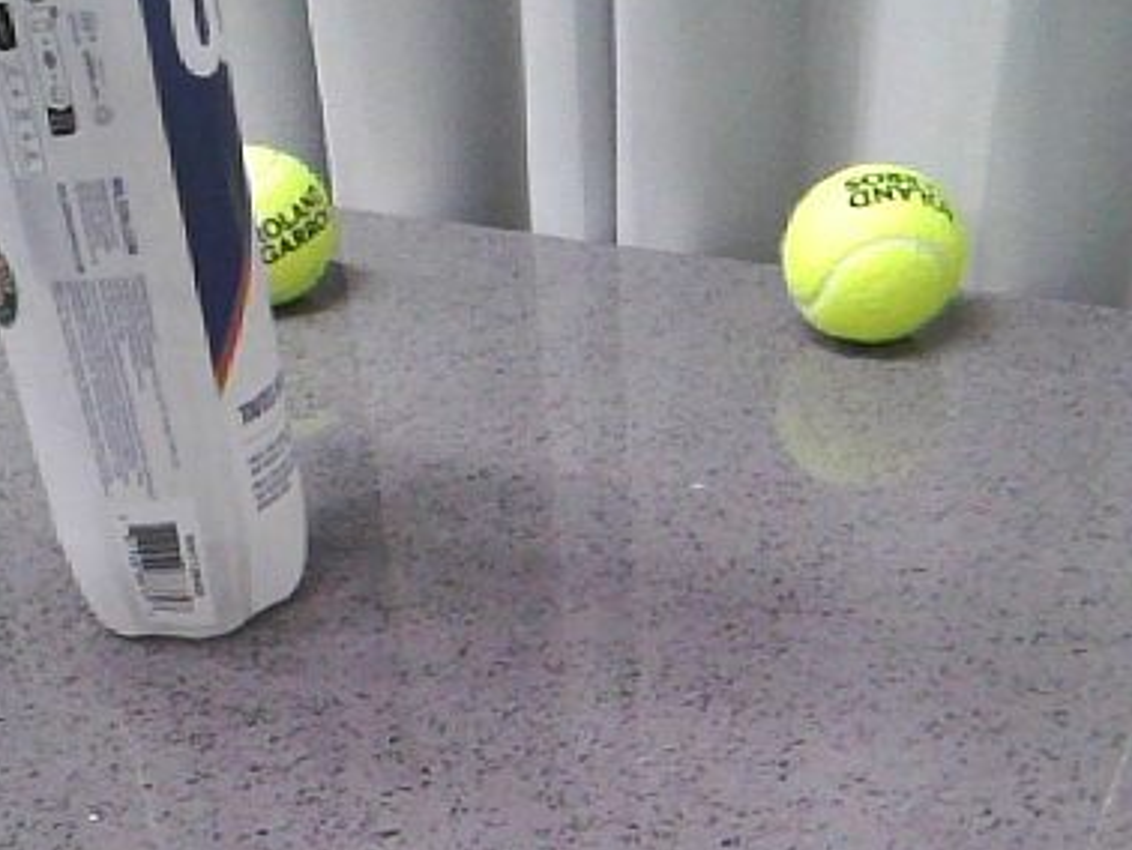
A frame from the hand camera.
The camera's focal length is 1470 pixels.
Any idea how wide the ball @ (x=875, y=249) is (metres)?
0.07 m.
